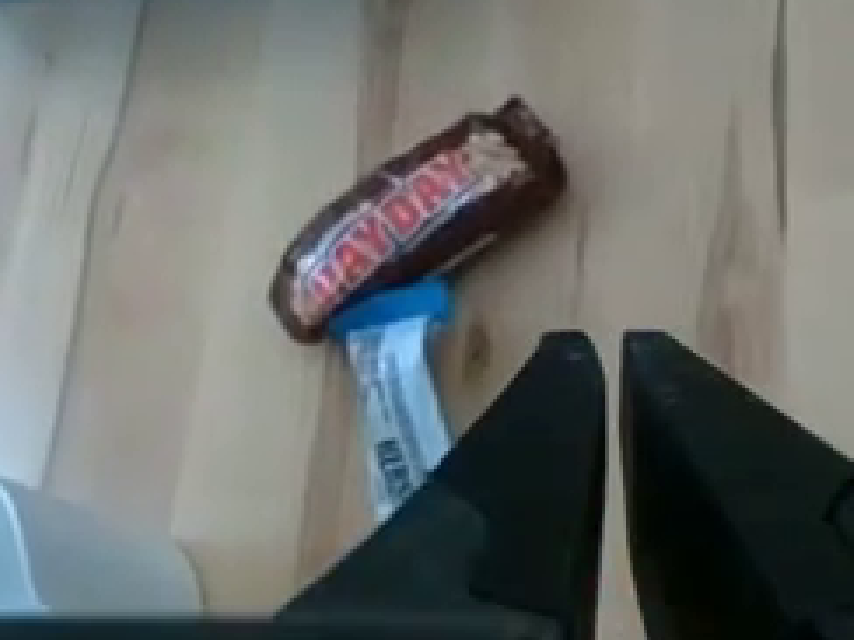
Tell me the distance from the camera to the dark brown candy bar at pixel [463, 190]. Tell me briefly.

Maybe 0.310 meters.

I'm about to grab the dark brown candy bar at pixel [463, 190]. How wide is it? Tell me briefly.

Around 0.033 meters across.

